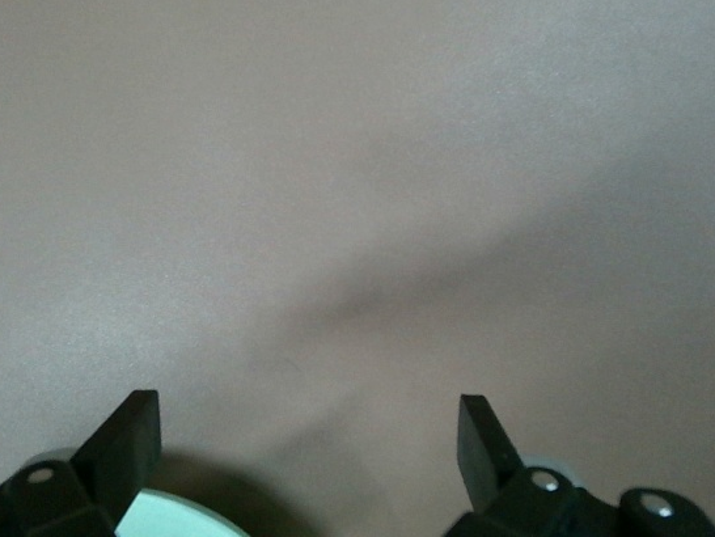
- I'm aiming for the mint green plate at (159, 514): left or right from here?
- From what I can see, left.
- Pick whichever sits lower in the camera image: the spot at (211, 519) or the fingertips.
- In the camera image, the spot at (211, 519) appears lower than the fingertips.
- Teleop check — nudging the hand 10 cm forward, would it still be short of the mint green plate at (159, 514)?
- No
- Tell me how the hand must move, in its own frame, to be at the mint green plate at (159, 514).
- Shift 7.5 cm left, 7.6 cm down and 6.3 cm forward.
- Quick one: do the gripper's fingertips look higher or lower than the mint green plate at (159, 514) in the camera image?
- In the camera image, the gripper's fingertips appear higher than the mint green plate at (159, 514).
